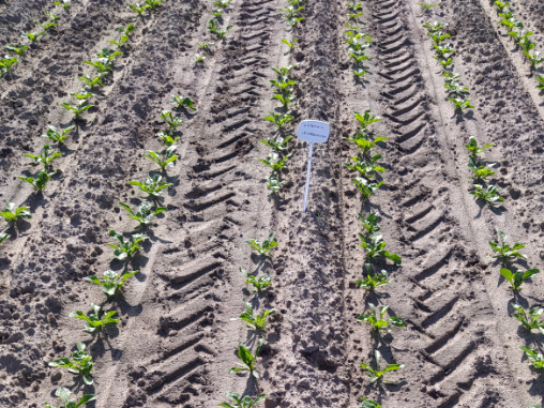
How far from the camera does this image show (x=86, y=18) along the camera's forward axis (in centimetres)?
809

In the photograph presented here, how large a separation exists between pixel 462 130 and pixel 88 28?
222 inches

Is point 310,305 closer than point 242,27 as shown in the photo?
Yes

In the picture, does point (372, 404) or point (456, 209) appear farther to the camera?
point (456, 209)

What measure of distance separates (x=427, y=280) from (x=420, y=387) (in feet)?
3.41

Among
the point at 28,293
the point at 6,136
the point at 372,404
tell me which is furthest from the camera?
the point at 6,136

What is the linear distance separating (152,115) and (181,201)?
1.63m

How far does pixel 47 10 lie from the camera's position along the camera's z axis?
8.47 metres

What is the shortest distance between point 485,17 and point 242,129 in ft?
15.0

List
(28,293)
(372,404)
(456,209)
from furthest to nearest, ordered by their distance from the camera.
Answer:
(456,209) > (28,293) > (372,404)

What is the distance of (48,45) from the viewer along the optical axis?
7.53 meters

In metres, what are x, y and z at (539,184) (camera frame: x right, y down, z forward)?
(2.65, -0.19, 4.91)

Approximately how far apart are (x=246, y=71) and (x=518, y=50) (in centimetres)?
389

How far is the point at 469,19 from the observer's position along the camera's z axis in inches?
305

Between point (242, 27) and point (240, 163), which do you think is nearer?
point (240, 163)

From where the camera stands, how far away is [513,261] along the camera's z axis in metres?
4.25

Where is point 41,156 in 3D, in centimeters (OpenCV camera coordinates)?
(-238, -48, 542)

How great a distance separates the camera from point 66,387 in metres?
3.50

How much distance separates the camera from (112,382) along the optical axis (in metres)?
3.52

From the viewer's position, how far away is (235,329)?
3827 mm

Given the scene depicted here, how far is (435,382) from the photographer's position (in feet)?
11.5

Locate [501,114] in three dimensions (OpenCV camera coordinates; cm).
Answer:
(270, -106, 588)

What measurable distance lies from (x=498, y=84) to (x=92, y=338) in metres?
5.49
